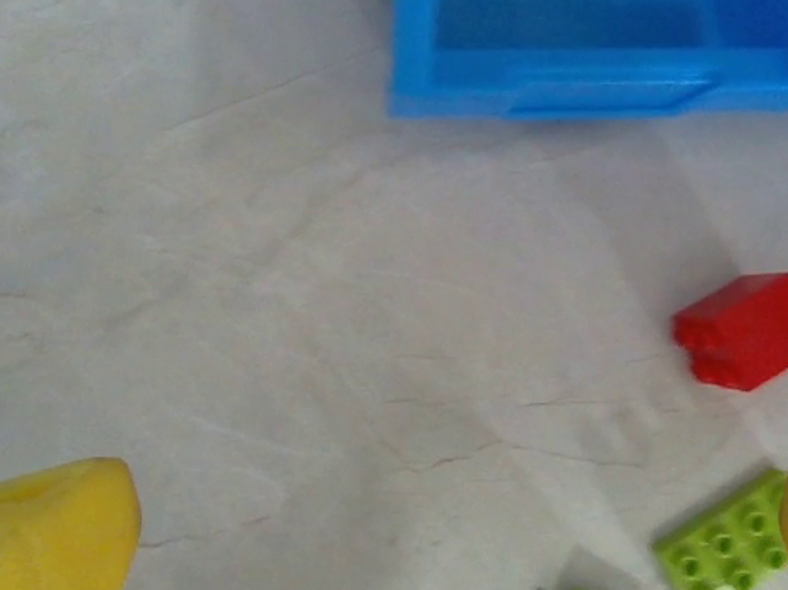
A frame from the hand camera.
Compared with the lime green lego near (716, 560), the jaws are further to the left in the image.
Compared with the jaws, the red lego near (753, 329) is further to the right in the image.
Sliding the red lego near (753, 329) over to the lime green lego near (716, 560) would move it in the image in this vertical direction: down.
